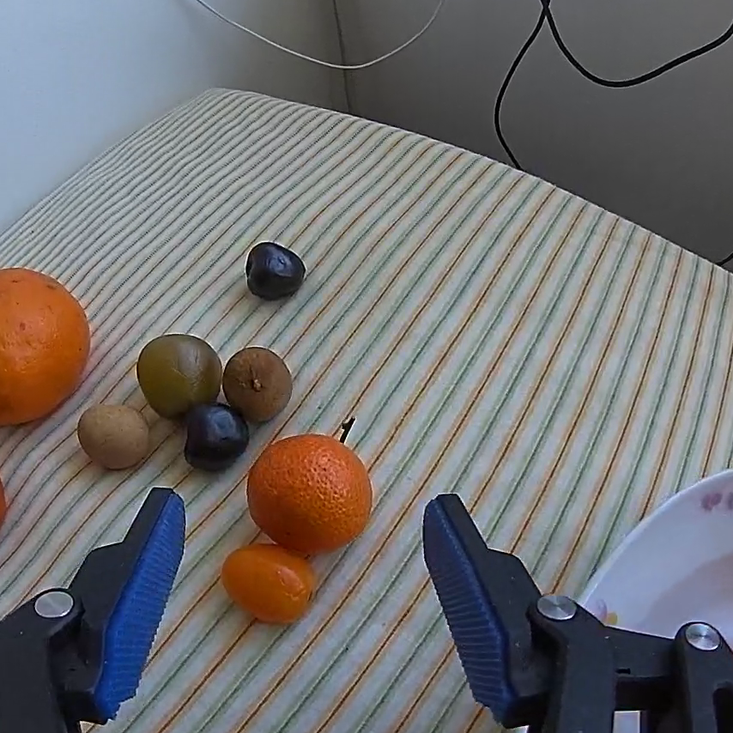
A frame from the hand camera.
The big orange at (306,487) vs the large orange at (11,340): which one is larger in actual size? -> large orange
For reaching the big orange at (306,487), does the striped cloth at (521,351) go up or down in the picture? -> down
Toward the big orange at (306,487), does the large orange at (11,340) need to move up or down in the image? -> down
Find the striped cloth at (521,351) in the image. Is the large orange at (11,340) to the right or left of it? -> left
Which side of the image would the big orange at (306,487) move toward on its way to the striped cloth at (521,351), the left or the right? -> right
